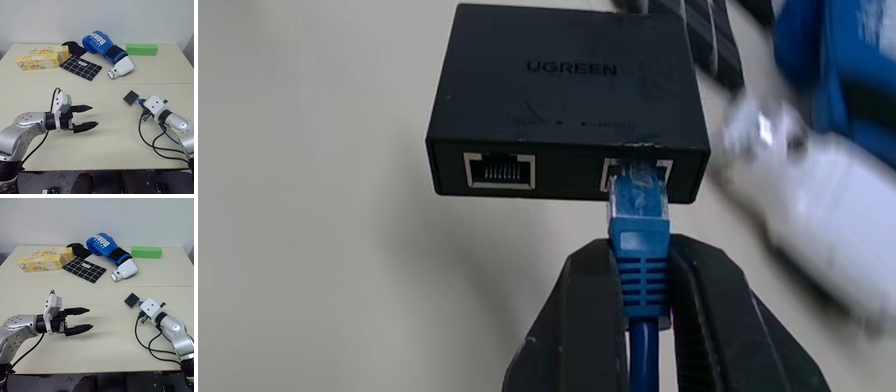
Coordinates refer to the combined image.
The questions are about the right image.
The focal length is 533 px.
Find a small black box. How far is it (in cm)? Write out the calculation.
Position in the image: (565, 86)
Edge pixels: (436, 99), (700, 109)
Span in pixels = √((700 − 436)² + (109 − 99)²) = 264 px
Real span ≈ 5.6 cm
Distance = focal length × real span / span in pixels = 533 × 5.6 / 264 = 11.3 cm
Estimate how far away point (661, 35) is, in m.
0.130
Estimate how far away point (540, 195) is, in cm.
11.7
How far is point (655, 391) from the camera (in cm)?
8.7
